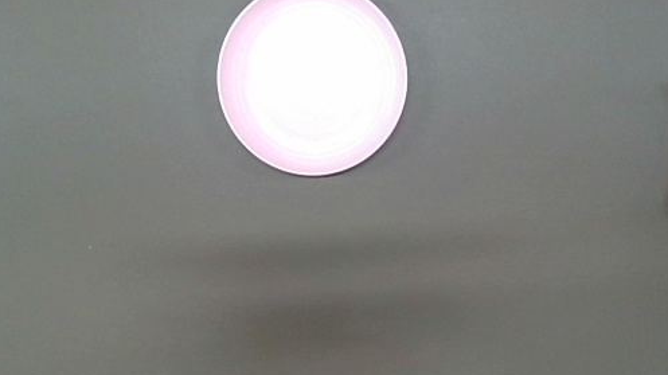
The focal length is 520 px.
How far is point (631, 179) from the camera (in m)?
0.578
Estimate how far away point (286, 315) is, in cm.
61.1
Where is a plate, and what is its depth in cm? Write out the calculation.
Position in the image: (312, 62)
Opposite edges: (218, 77), (406, 77)
Span in the image = 406 - 218 = 188 px
Real span ~ 20.1 cm
Depth = focal length * real span / span in the image = 520 * 20.1 / 188 = 55.6 cm
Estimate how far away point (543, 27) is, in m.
0.552
